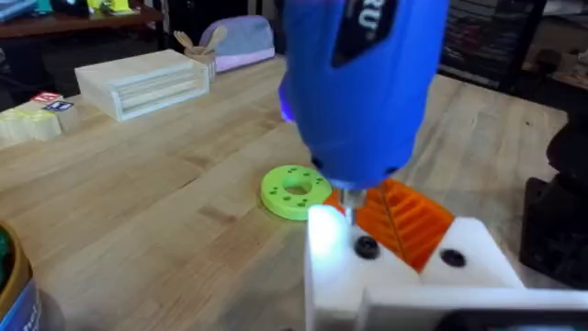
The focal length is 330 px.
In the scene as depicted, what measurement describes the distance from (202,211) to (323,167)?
1.013 feet

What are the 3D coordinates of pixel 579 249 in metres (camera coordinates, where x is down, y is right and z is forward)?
(0.093, 0.331, 0.385)

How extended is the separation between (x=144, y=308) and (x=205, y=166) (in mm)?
214

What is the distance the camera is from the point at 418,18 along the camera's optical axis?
3.42 inches

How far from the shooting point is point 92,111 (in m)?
0.55

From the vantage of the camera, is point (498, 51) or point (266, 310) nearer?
point (266, 310)

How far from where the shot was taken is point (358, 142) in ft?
0.34

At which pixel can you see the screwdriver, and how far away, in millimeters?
(367, 84), 93 millimeters

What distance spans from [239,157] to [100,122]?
23.4 cm

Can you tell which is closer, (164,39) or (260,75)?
(260,75)

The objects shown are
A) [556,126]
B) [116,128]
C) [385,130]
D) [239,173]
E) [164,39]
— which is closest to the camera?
[385,130]

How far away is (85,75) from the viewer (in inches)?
21.60

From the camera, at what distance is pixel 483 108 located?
2.450ft

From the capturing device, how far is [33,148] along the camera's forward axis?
46.2cm

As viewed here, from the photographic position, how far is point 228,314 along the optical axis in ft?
0.98

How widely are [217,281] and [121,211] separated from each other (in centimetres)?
15.0

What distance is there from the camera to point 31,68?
1.35 metres

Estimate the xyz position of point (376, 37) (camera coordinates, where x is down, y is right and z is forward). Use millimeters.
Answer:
(-35, 22, 88)
